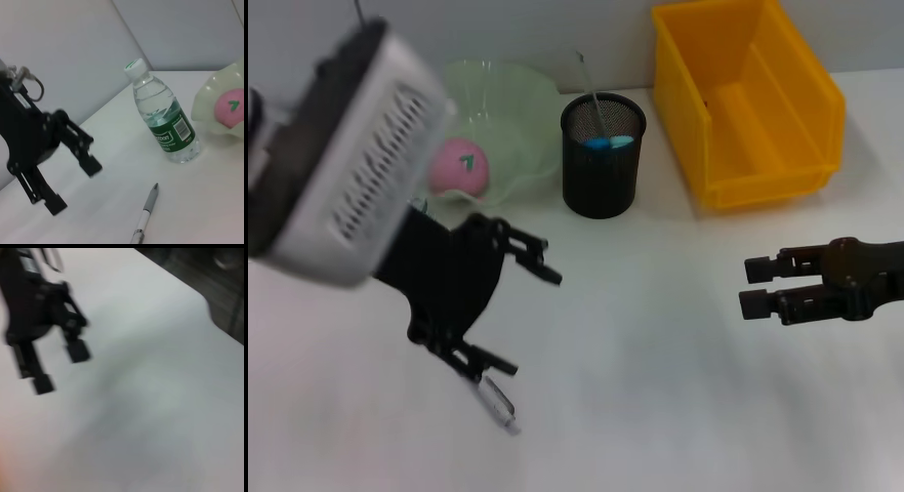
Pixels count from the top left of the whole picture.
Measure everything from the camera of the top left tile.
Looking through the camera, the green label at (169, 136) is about 46.9 centimetres away.
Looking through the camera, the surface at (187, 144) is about 48.0 centimetres away.
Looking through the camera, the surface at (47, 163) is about 80.7 centimetres away.
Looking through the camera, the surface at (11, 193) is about 78.0 centimetres away.
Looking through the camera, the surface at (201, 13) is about 64.1 centimetres away.
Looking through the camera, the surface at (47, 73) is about 85.6 centimetres away.
